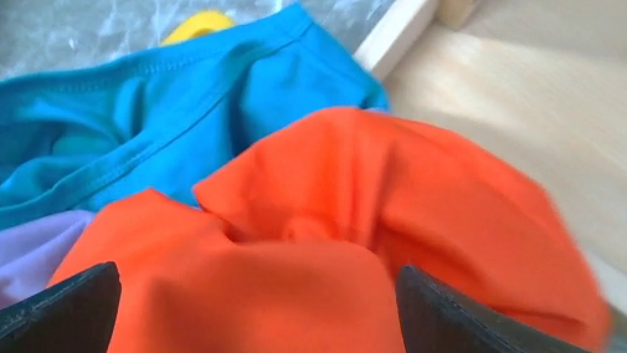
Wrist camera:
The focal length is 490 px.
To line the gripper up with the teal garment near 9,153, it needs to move 137 millimetres left.
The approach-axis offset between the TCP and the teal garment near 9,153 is 111 millimetres.
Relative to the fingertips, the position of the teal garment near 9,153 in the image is higher.
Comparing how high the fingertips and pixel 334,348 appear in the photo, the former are higher.
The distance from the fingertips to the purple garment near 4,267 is 137 millimetres.
